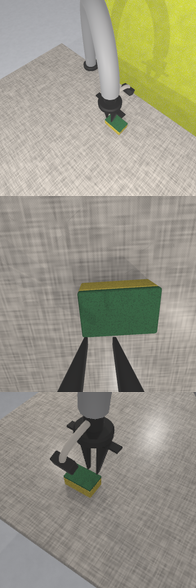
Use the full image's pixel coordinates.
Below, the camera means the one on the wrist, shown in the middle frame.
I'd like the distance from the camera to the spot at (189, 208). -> 13.9 centimeters.
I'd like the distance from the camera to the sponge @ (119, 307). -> 13.8 centimeters.
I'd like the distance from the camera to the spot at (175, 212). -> 14.0 centimeters.
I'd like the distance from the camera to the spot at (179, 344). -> 20.2 centimeters.
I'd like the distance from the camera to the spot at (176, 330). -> 19.3 centimeters.
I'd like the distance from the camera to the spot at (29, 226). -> 14.3 centimeters.
